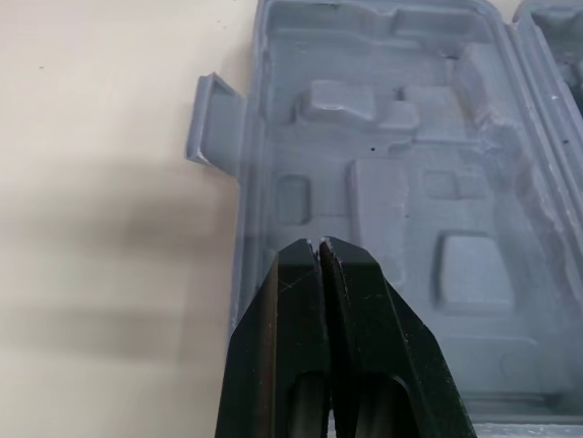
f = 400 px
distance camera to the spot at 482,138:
17.7 centimeters
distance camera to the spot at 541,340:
13.6 centimeters
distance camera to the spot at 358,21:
20.6 centimeters
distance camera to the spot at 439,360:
6.2 centimeters
